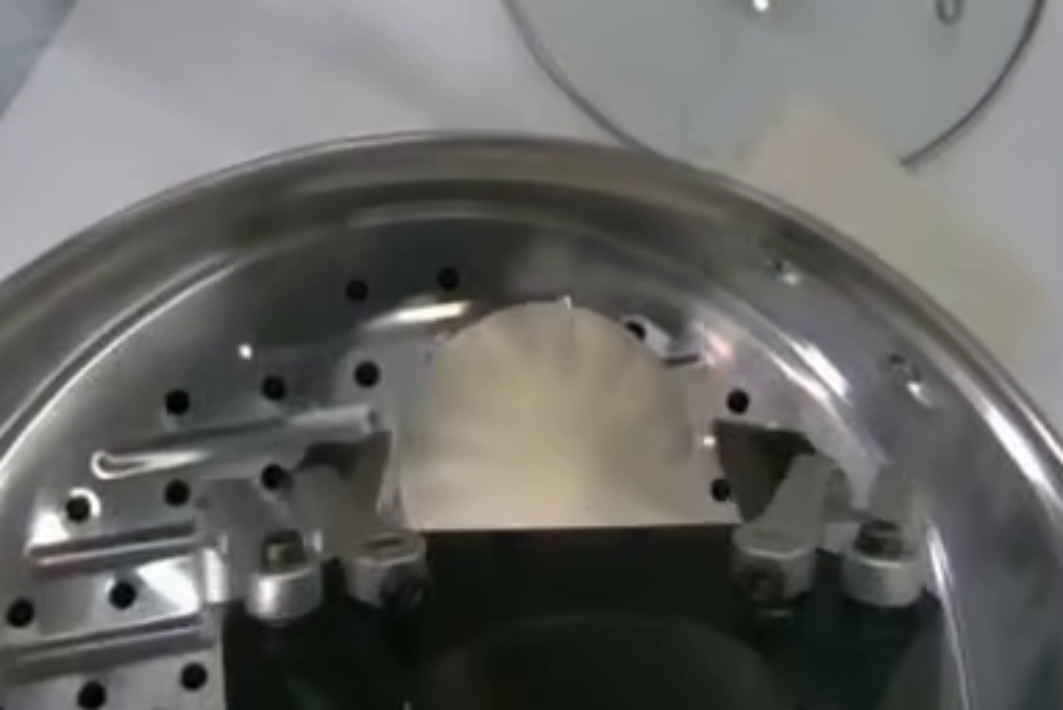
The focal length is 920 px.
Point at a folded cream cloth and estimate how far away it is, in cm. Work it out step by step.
Location: (889, 226)
Edge pixels: (768, 130), (1043, 325)
Size in the image = √((1043 - 768)² + (325 - 130)²) = 337 px
True size ≈ 16.1 cm
Depth = focal length · true size / size in the image = 920 · 16.1 / 337 = 44.0 cm
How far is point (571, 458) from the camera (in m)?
0.23
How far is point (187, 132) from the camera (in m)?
0.38
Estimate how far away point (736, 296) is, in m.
0.26
